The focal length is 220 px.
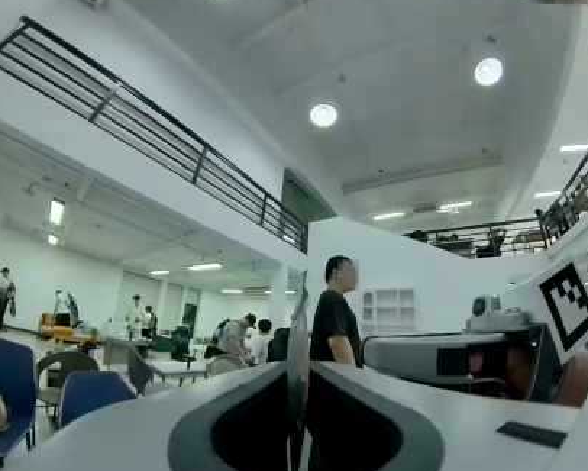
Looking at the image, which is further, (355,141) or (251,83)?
(355,141)

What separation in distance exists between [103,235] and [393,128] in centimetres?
735.4

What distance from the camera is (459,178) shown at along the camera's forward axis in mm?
6341

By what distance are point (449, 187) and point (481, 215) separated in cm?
221.4

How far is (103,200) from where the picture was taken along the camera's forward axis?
2653mm

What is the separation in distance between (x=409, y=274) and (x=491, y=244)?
118.94 inches

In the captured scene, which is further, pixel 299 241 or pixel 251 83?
pixel 299 241

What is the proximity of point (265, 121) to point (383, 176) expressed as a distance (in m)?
4.37

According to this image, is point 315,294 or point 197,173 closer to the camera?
point 197,173

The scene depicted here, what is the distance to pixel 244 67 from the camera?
3.93 metres

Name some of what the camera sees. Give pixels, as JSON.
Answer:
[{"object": "thin sheet", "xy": [297, 368]}]

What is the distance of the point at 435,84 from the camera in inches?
156.37

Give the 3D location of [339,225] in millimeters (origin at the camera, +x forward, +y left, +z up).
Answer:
(5028, -1056, 244)

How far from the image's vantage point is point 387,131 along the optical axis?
17.694ft

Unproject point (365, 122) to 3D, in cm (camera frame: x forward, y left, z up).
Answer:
(524.6, -182.4, 294.0)

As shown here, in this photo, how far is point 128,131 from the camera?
2.20 metres

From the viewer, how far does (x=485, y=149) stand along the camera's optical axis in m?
5.10

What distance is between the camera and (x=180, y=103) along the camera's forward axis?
296.2 centimetres
